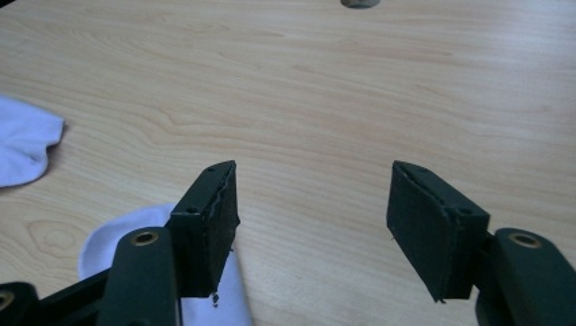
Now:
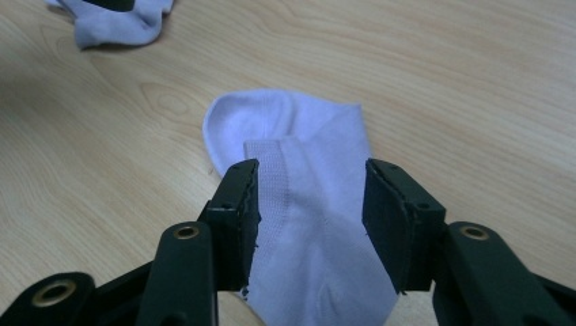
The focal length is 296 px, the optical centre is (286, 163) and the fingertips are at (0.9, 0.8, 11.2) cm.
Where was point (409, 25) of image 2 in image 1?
[272, 114]
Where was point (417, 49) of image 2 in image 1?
[279, 136]
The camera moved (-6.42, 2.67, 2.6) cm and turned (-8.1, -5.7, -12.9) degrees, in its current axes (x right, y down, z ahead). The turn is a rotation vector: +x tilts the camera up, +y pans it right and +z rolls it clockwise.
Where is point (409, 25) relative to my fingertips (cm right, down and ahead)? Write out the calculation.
Match in image 1: (272, 114)
Lens distortion: small
Without the rotation = (272, 114) rotated by (8.1, 5.7, 12.9) degrees = (318, 71)
Shift in x = 318 - 409 = -91 px
Pixels from centre = 318 - 286 = 32 px
Depth = (focal length × move right - pixels from centre × move ahead) / shift = (296 × (-6.42) - 32 × 2.6) / (-91) = (-1900.32 - 83.2) / (-91) = -1983.52 / (-91) = 21.8 cm
Right of the camera = (x - centre x) × depth / focal length = (409 - 286) × 21.8 / 296 = 9.1 cm
Down from the camera = (y - centre y) × depth / focal length = (25 - 163) × 21.8 / 296 = -10.2 cm
Offset = (right, down, depth) - fingertips = (9.1, -10.2, 21.8) - (0.9, 0.8, 11.2) = (8.2, -11.0, 10.6) cm
Between the fingers? no
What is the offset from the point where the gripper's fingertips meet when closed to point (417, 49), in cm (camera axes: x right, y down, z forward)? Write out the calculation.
Match in image 1: (279, 136)
Lens distortion: small
Without the rotation = (279, 136) rotated by (8.1, 5.7, 12.9) degrees = (320, 96)
Shift in x = 320 - 417 = -97 px
Pixels from centre = 320 - 286 = 34 px
Depth = (focal length × move right - pixels from centre × move ahead) / shift = (296 × (-6.42) - 34 × 2.6) / (-97) = (-1900.32 - 88.4) / (-97) = -1988.72 / (-97) = 20.5 cm
Right of the camera ≈ 9.2 cm
Down from the camera ≈ -8.0 cm
Offset = (right, down, depth) - fingertips = (9.2, -8.0, 20.5) - (0.9, 0.8, 11.2) = (8.3, -8.8, 9.3) cm
Between the fingers? no
